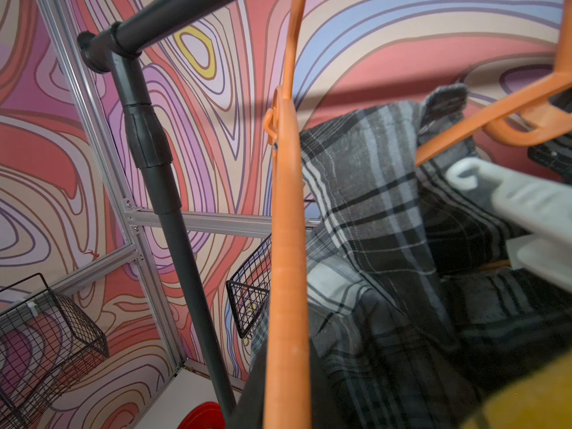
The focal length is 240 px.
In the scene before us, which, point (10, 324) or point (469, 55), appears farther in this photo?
point (10, 324)

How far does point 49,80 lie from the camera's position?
48.7 cm

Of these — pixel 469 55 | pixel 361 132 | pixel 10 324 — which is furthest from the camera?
pixel 10 324

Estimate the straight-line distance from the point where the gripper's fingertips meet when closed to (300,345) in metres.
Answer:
0.03

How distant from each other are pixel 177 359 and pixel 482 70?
94.6 cm

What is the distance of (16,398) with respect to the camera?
0.45m

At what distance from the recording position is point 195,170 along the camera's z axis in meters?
0.51

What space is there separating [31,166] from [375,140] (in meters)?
0.64

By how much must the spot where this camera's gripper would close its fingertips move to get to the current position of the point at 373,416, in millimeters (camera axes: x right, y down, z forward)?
(51, 64, 49)

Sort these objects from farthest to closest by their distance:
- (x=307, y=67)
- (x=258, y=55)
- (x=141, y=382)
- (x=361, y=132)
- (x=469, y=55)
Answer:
(x=141, y=382)
(x=258, y=55)
(x=307, y=67)
(x=469, y=55)
(x=361, y=132)

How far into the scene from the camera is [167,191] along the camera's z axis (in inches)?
9.56

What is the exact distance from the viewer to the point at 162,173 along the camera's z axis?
237mm

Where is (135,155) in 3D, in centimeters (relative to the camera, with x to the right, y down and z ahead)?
(-14.1, -5.2, 22.6)

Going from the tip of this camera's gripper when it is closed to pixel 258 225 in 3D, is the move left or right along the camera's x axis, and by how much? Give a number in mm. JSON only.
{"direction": "left", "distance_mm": 54}

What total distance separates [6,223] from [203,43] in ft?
1.53

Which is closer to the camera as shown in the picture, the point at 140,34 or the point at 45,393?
the point at 140,34

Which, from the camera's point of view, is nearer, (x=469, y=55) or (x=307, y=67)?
(x=469, y=55)

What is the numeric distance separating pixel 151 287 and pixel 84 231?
217 mm

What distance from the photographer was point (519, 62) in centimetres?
26.8

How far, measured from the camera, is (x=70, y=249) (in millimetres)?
527

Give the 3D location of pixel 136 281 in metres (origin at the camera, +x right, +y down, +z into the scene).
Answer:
(-0.407, 0.169, 0.657)

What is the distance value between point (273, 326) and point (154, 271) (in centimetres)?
72.2

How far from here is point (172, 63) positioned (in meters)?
0.45

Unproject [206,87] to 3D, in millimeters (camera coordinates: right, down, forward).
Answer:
(-146, -217, 442)

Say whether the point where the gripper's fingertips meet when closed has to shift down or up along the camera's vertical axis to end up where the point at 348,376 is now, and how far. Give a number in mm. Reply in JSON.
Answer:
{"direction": "down", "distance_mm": 43}

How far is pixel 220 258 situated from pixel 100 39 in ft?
1.46

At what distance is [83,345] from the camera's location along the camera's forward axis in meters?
0.53
